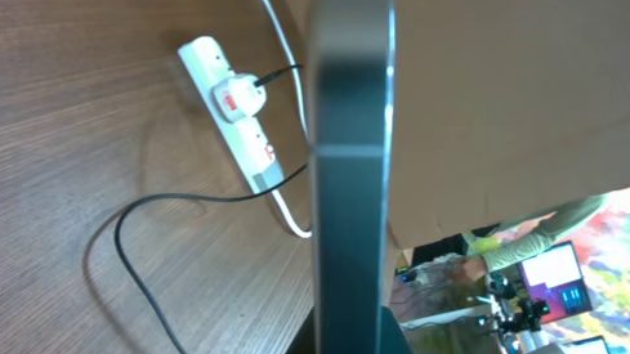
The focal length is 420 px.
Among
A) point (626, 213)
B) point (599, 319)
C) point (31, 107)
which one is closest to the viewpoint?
point (31, 107)

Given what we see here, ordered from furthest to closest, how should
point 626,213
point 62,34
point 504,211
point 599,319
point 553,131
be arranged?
point 599,319
point 626,213
point 504,211
point 553,131
point 62,34

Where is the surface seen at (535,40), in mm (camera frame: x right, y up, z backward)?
(407, 253, -736)

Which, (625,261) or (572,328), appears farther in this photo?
(572,328)

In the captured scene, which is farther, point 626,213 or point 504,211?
point 626,213

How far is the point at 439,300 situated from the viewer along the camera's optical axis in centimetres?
254.5

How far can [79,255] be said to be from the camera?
326 mm

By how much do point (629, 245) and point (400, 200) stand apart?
2199 millimetres

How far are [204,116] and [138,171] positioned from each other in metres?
0.134

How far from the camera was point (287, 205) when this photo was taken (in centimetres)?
60.7

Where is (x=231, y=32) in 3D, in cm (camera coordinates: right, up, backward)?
(-12.1, 21.2, -62.7)

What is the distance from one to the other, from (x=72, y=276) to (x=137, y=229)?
6.8 cm

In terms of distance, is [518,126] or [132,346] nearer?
[132,346]

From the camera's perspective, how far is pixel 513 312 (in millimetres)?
2026

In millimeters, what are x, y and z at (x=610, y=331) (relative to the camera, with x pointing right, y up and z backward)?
(1874, -984, -2468)

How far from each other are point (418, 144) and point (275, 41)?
14.35 inches

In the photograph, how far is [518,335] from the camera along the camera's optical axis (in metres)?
1.892

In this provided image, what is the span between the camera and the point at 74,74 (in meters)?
0.373

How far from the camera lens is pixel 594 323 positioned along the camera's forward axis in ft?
8.153

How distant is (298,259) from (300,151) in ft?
0.640

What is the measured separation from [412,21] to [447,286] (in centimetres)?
208.1

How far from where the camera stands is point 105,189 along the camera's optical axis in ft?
1.191

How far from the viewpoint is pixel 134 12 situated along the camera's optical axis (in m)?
0.462
